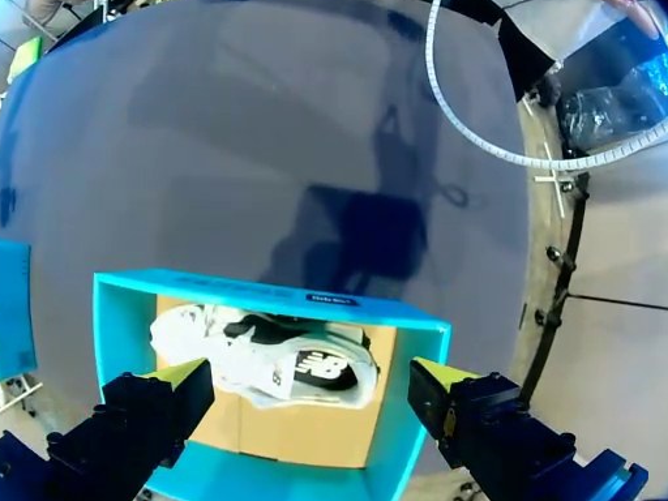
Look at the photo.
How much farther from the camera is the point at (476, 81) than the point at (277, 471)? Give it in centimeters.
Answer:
8.8
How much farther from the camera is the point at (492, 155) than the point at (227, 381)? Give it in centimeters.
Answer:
14.3
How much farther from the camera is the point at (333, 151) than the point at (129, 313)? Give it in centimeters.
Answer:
10.2
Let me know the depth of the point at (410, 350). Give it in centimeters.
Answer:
31.6
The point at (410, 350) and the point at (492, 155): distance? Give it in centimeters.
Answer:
34.7
